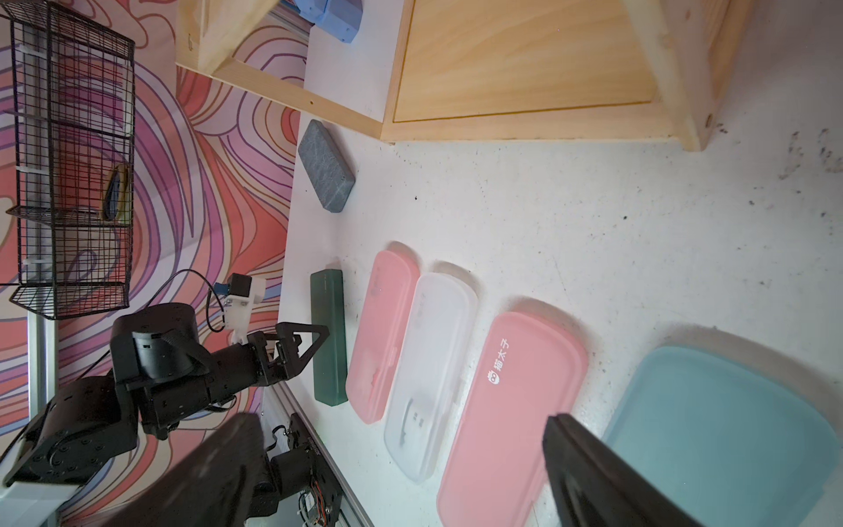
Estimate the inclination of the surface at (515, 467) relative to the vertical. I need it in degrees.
88°
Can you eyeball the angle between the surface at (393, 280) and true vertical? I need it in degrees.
88°
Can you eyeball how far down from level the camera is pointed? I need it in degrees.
45°
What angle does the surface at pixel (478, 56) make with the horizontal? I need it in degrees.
1°
